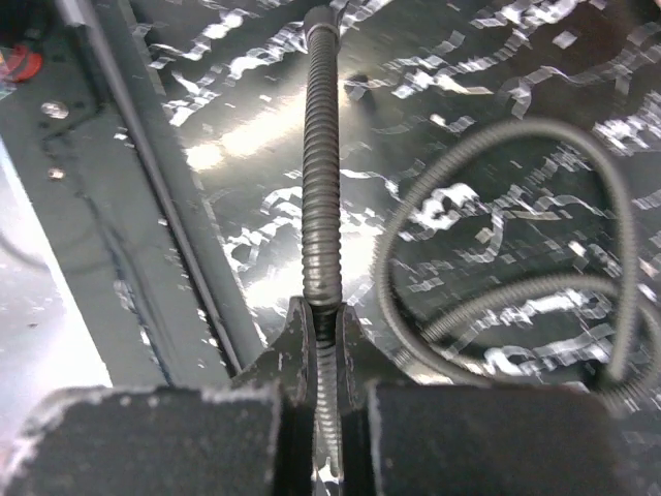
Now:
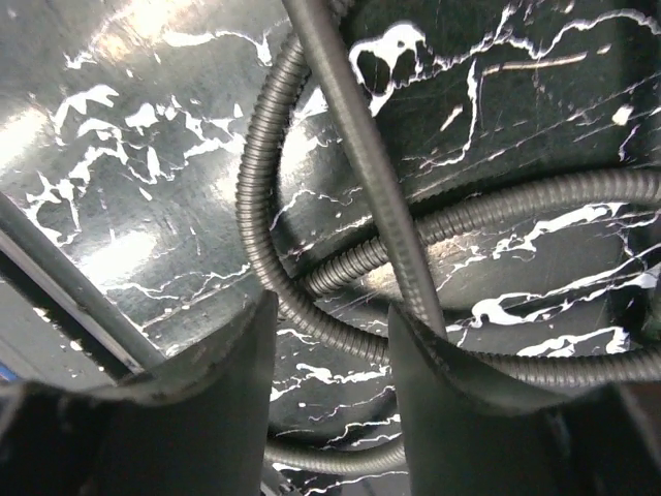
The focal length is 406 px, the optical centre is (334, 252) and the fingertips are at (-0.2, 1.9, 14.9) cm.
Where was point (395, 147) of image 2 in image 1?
[455, 248]
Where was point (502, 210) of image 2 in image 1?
[512, 292]
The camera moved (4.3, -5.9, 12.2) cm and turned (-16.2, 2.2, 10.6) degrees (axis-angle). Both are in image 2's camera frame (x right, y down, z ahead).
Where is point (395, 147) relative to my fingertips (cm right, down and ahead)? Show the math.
Same point in image 1: (455, 248)
Lens distortion: small
With the camera's turn undone = (455, 248) rotated by (16.2, -2.2, -10.6) degrees = (430, 109)
Parallax in y = 109 - 147 = -38 px
Pixels from centre = 109 - 252 = -143 px
Depth = (focal length · move down - pixels from centre · move ahead) / parallax = (406 · (-5.9) - (-143) · 12.2) / (-38) = (-2395.4 - (-1744.6)) / (-38) = -650.8 / (-38) = 17.1 cm
Right of the camera = (x - centre x) · depth / focal length = (395 - 334) · 17.1 / 406 = 2.6 cm
Down from the camera = (y - centre y) · depth / focal length = (147 - 252) · 17.1 / 406 = -4.4 cm
From the fingertips = (right, down, depth) - fingertips = (2.6, -4.4, 17.1) - (-0.2, 1.9, 14.9) = (2.8, -6.3, 2.2) cm
Between the fingers? no
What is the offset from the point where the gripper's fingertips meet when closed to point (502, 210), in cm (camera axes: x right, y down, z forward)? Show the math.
Same point in image 1: (512, 292)
Lens distortion: small
With the camera's turn undone = (512, 292) rotated by (16.2, -2.2, -10.6) degrees = (491, 145)
Parallax in y = 145 - 210 = -65 px
Pixels from centre = 145 - 252 = -107 px
Depth = (focal length · move down - pixels from centre · move ahead) / parallax = (406 · (-5.9) - (-107) · 12.2) / (-65) = (-2395.4 - (-1305.4)) / (-65) = -1090 / (-65) = 16.8 cm
Right of the camera = (x - centre x) · depth / focal length = (502 - 334) · 16.8 / 406 = 7.0 cm
Down from the camera = (y - centre y) · depth / focal length = (210 - 252) · 16.8 / 406 = -1.7 cm
From the fingertips = (right, down, depth) - fingertips = (7.0, -1.7, 16.8) - (-0.2, 1.9, 14.9) = (7.2, -3.6, 1.9) cm
Between the fingers? no
